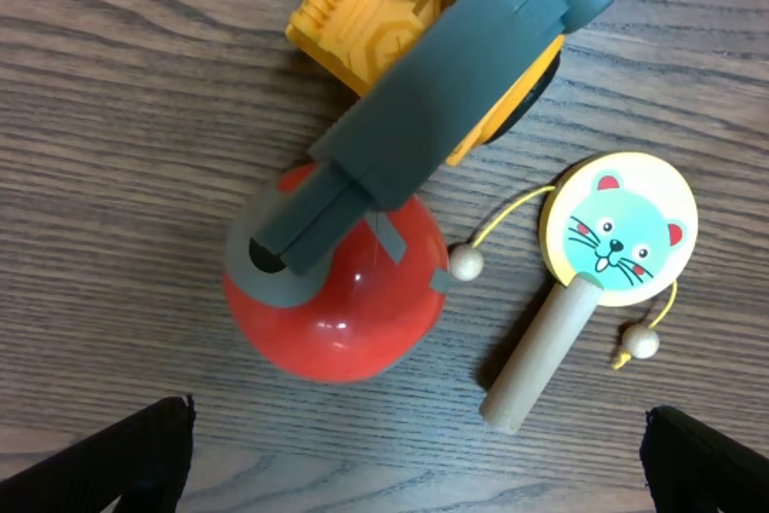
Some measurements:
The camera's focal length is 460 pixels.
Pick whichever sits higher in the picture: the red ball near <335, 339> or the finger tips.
the red ball near <335, 339>

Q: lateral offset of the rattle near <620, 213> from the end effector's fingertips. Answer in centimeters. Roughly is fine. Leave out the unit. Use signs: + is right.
+6

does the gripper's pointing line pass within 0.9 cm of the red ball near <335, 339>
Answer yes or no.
no

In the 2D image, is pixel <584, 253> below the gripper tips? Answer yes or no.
no

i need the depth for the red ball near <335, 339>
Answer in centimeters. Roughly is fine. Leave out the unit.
10

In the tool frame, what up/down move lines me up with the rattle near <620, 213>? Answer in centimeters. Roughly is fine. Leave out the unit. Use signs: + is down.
-2

